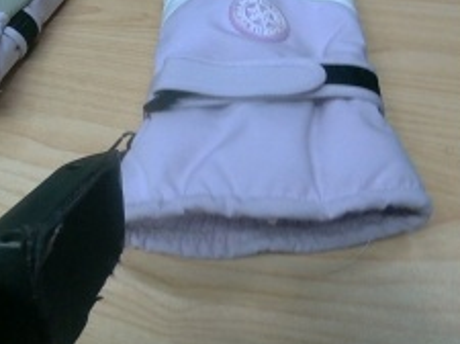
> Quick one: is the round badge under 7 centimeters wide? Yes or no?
Yes
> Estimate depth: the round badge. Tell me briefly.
Seen from the camera, the round badge lies at a depth of 21.1 centimeters.
